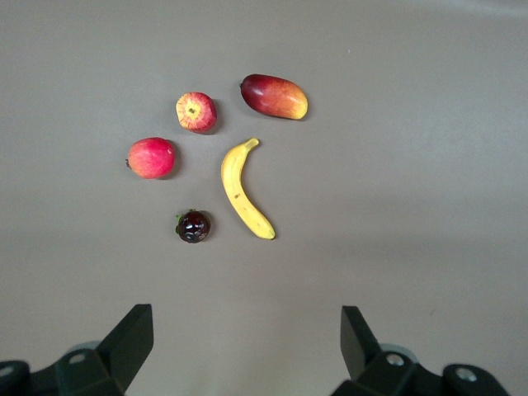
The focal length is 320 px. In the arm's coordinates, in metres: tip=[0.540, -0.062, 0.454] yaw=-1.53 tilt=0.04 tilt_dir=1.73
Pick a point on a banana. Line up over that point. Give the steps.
Banana: at (257, 223)
Going straight down, the gripper lands at: (271, 211)
Gap right in the image ≈ -0.025 m
Gap up in the image ≈ -0.016 m
Image right, in the arm's axes = (cos(yaw), sin(yaw)) = (cos(-1.53), sin(-1.53)) = (0.041, -0.999)
Image up, in the arm's axes = (-sin(yaw), cos(yaw)) = (0.999, 0.041)
Move = gap right * image right + gap up * image up = -0.025 * (0.041, -0.999) + (-0.016) * (0.999, 0.041) = (-0.017, 0.024) m
Target = tip + move = (0.540, -0.062) + (-0.017, 0.024) = (0.523, -0.038) m
Distance to move = sqrt((-0.017)^2 + 0.024^2) = 0.029 m
Already lined up (within 0.02 m)? 0.029 >= 0.02, so no
